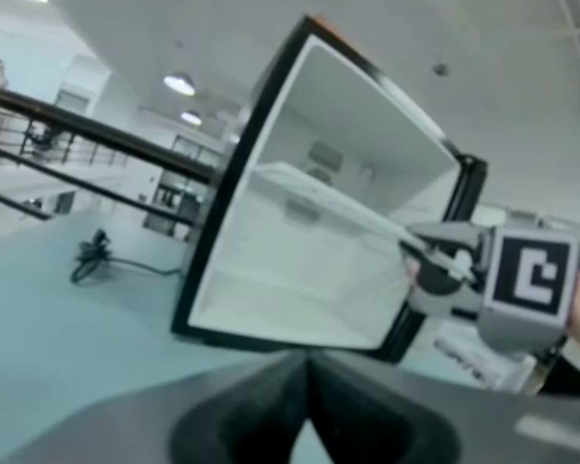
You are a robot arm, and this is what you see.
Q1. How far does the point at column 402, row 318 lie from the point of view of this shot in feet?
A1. 1.4

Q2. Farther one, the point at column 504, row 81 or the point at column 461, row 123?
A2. point at column 461, row 123

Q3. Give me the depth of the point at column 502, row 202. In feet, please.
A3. 7.7

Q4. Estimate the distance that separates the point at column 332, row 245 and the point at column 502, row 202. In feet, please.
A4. 10.2

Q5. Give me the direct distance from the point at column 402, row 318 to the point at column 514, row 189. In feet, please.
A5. 10.4

